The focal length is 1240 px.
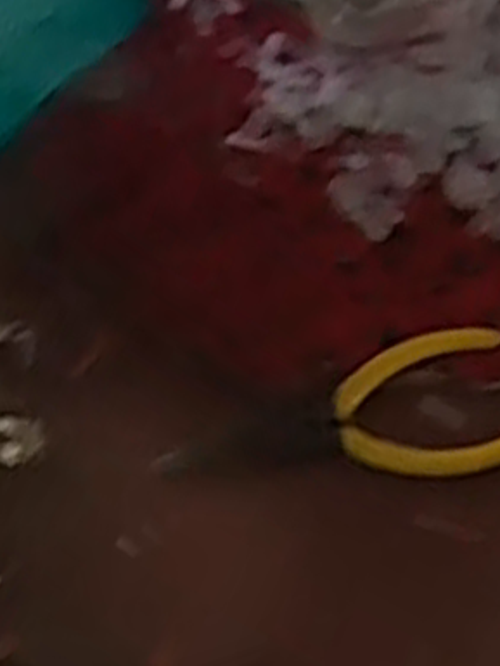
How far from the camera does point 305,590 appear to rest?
1.252ft

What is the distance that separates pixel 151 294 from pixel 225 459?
0.252 ft

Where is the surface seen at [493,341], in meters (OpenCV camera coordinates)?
(0.084, 0.003, 0.423)

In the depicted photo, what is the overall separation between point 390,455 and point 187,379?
76 millimetres

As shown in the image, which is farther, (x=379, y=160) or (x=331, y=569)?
(x=379, y=160)

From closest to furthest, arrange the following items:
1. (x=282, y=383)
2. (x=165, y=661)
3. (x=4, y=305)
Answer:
1. (x=165, y=661)
2. (x=282, y=383)
3. (x=4, y=305)

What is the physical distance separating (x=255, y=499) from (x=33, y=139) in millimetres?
183

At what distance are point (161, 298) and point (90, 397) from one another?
46 millimetres

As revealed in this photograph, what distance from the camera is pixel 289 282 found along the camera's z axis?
44.7 centimetres

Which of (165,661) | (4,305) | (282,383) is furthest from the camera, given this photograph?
(4,305)

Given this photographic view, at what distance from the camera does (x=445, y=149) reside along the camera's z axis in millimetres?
490

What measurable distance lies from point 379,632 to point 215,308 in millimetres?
131

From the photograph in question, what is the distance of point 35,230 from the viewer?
0.48 meters

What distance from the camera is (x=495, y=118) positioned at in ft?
1.62

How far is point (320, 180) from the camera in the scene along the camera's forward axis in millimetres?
482

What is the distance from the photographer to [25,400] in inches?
17.11

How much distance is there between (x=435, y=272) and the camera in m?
0.45

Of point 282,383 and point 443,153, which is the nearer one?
point 282,383

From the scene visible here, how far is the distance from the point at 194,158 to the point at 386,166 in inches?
3.06

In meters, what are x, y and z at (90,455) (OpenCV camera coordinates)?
(-0.052, 0.040, 0.419)

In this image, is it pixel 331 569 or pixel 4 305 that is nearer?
pixel 331 569

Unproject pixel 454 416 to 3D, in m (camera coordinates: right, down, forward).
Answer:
(0.069, 0.028, 0.417)

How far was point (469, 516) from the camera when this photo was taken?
392 millimetres
